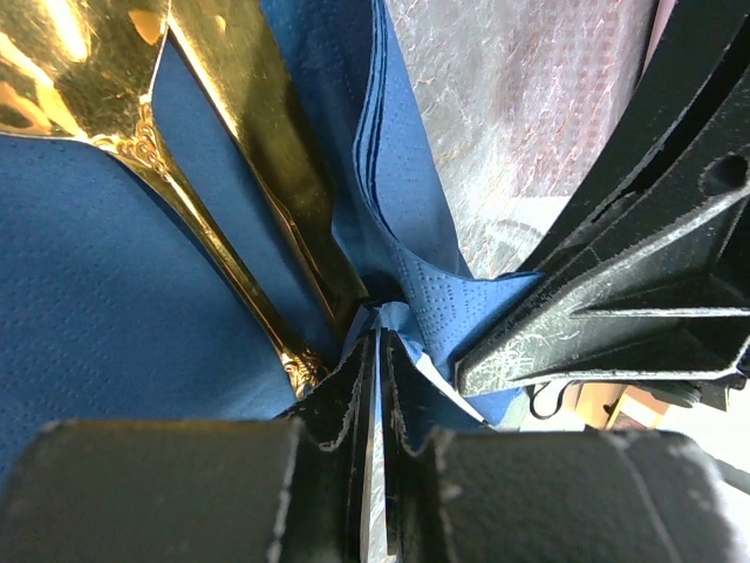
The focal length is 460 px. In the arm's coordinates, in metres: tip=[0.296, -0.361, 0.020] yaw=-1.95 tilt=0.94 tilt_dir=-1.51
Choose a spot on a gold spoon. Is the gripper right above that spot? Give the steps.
Gold spoon: at (79, 61)
Where the gripper would land: (376, 340)
Offset right in the picture ≈ -0.061 m
Offset up in the picture ≈ 0.085 m
Picture right, in the arm's axes = (cos(yaw), sin(yaw)) = (cos(-1.95), sin(-1.95)) = (-0.370, -0.929)
Picture up, in the arm's axes = (-sin(yaw), cos(yaw)) = (0.929, -0.370)
Move = offset right × picture right + offset up × picture up = -0.061 × (-0.370, -0.929) + 0.085 × (0.929, -0.370) = (0.102, 0.025) m
Target = tip + move = (0.296, -0.361) + (0.102, 0.025) = (0.398, -0.336) m
Length of the move = √(0.102² + 0.025²) = 0.105 m
Lined up (within 0.02 m)? 0.105 ≥ 0.02, so no
